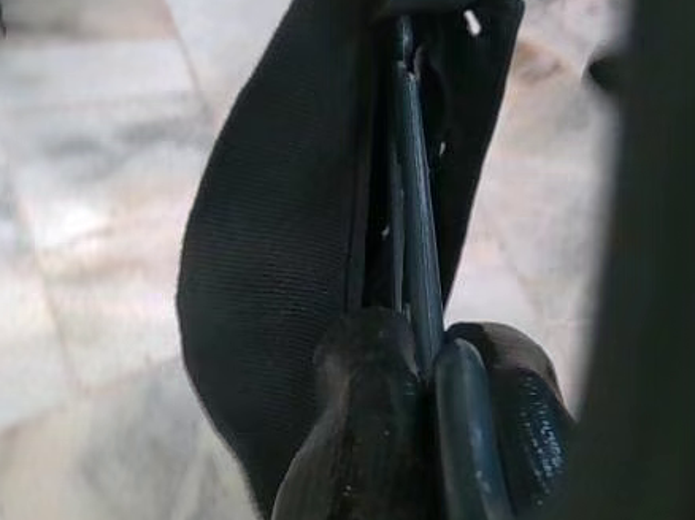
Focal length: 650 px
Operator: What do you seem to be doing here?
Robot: I seem to be gripping or handling a piece of dark fabric above the floor.
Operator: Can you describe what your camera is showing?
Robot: A dark, finely ribbed piece of fabric and a thin dark rod-like part are at the gripper's dark fingers, with a pale, marbled tiled floor below.
Operator: What's the distance from my viewpoint to the spot at <80, 389>?
Robot: approximately 77.4 centimetres
Operator: Work out which of the cloth seen at <268, 206> and the spot at <0, 489> is closer to the camera.
Robot: the cloth seen at <268, 206>
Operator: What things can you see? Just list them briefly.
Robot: Dark ribbed fabric, a thin dark rod-like part, dark gripper fingers, pale tiled floor
